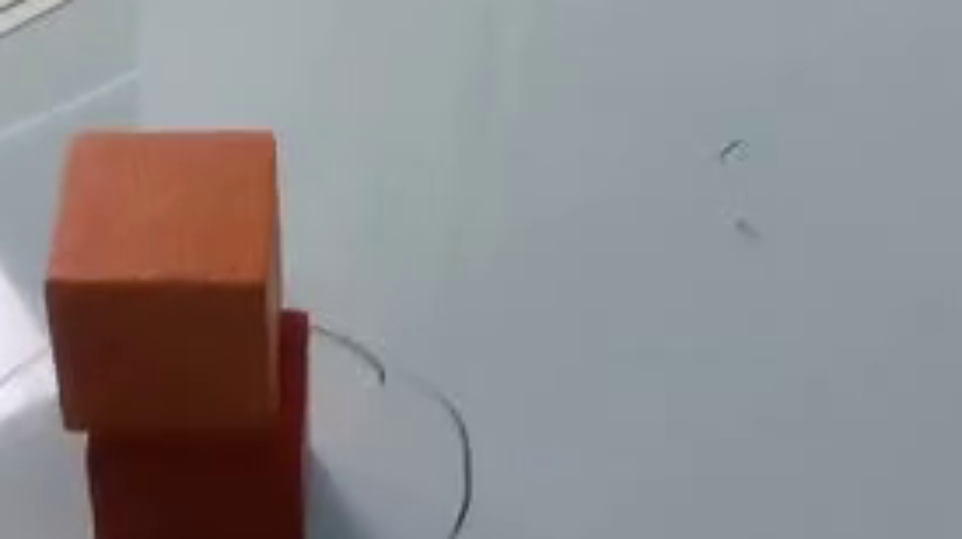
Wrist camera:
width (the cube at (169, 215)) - 49 mm.
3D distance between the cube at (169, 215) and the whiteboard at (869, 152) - 265 mm.
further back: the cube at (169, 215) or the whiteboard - The whiteboard.
